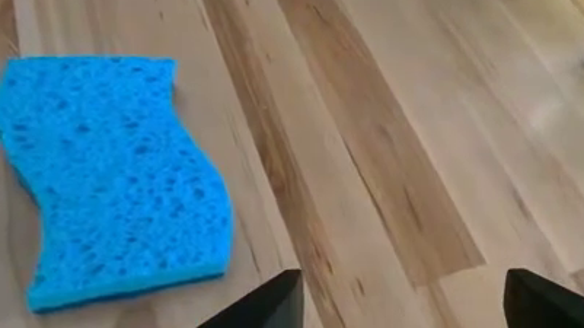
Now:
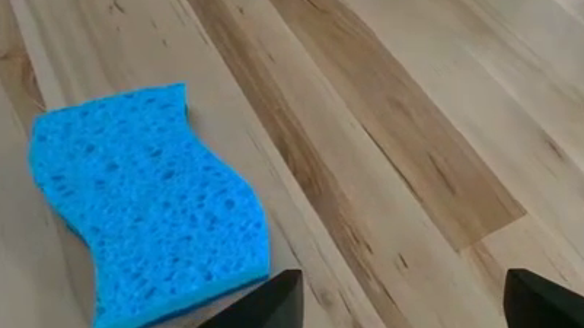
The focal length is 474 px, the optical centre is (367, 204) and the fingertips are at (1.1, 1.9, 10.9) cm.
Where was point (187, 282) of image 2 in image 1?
[139, 265]
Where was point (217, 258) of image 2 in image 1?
[176, 247]
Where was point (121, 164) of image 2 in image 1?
[93, 128]
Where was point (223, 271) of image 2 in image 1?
[179, 262]
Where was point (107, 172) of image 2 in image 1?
[75, 133]
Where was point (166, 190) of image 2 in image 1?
[136, 165]
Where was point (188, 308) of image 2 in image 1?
[134, 292]
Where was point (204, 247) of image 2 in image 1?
[164, 232]
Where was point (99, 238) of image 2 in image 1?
[53, 200]
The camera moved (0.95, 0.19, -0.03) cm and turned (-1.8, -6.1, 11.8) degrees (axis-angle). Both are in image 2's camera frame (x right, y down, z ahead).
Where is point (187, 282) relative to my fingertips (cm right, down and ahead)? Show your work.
In image 1: (139, 265)
Lens distortion: small
Without the rotation = (139, 265) rotated by (1.8, 6.1, -11.8) degrees = (214, 286)
Parallax in x = 214 − 187 = 27 px
Pixels from centre = 214 − 367 = -153 px
Depth = (focal length × move right − pixels from centre × move ahead) / parallax = (474 × 0.95 − (-153) × (-0.03)) / 27 = (450.3 − 4.59) / 27 = 445.71 / 27 = 16.5 cm
Right of the camera = (x − centre x) × depth / focal length = (187 − 367) × 16.5 / 474 = -6.3 cm
Down from the camera = (y − centre y) × depth / focal length = (282 − 204) × 16.5 / 474 = 2.7 cm
Offset = (right, down, depth) − fingertips = (-6.3, 2.7, 16.5) − (1.1, 1.9, 10.9) = (-7.4, 0.8, 5.6) cm
Between the fingers? no
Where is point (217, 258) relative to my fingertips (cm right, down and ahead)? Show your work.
In image 1: (176, 247)
Lens distortion: small
Without the rotation = (176, 247) rotated by (1.8, 6.1, -11.8) degrees = (243, 262)
Parallax in x = 243 − 217 = 26 px
Pixels from centre = 243 − 367 = -124 px
Depth = (focal length × move right − pixels from centre × move ahead) / parallax = (474 × 0.95 − (-124) × (-0.03)) / 26 = (450.3 − 3.72) / 26 = 446.58 / 26 = 17.2 cm
Right of the camera = (x − centre x) × depth / focal length = (217 − 367) × 17.2 / 474 = -5.4 cm
Down from the camera = (y − centre y) × depth / focal length = (258 − 204) × 17.2 / 474 = 2.0 cm
Offset = (right, down, depth) − fingertips = (-5.4, 2.0, 17.2) − (1.1, 1.9, 10.9) = (-6.5, 0.1, 6.3) cm
Between the fingers? no
